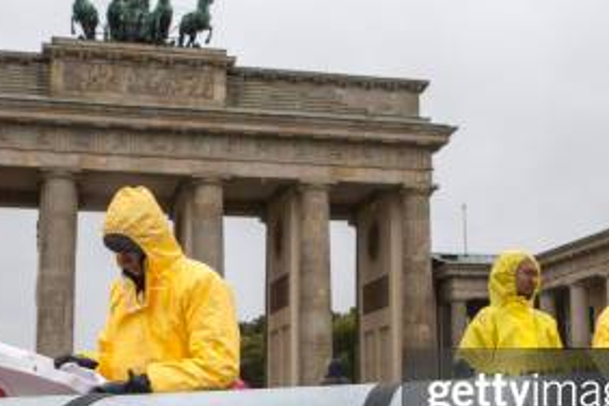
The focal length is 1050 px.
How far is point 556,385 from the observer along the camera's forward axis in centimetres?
260

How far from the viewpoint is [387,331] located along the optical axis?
45.1m

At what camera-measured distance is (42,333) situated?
132 ft

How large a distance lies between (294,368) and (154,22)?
54.0 feet

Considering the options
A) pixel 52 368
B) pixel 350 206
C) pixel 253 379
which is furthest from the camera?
pixel 253 379

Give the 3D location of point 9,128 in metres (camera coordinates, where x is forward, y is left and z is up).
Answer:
(41.54, 11.69, 2.95)

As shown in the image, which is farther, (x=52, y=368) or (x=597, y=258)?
(x=597, y=258)

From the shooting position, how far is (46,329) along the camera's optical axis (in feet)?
132

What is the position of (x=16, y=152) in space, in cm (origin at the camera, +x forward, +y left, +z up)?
(4149, 1144, 201)

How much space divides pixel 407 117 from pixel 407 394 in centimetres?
4325

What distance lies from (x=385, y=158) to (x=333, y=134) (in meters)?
2.57

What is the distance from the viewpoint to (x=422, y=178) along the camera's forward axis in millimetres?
44815

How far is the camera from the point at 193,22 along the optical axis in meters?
46.6

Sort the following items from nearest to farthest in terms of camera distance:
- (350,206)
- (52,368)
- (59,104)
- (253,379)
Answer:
(52,368) < (59,104) < (350,206) < (253,379)

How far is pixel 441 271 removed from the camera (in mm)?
52074

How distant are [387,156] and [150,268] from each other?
128 feet

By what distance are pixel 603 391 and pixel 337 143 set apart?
137 feet

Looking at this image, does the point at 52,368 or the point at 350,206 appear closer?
the point at 52,368

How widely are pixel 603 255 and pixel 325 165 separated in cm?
1368

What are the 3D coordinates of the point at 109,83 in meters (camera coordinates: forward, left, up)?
(43.33, 8.05, 4.92)

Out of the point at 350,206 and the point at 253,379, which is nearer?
the point at 350,206

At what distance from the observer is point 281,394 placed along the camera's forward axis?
2856mm

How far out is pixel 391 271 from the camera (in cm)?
4534
